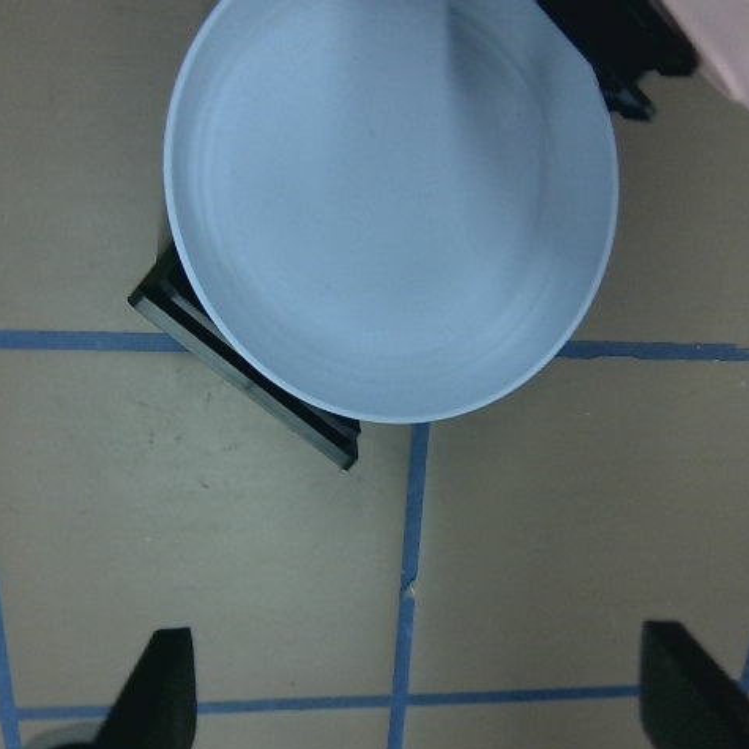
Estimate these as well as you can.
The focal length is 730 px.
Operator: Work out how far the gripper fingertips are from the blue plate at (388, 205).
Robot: Around 220 millimeters to the blue plate at (388, 205).
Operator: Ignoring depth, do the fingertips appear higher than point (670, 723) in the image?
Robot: Yes.
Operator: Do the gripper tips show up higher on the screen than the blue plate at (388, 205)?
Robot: No.
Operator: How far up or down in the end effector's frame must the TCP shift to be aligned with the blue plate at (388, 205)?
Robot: It's 119 millimeters up.
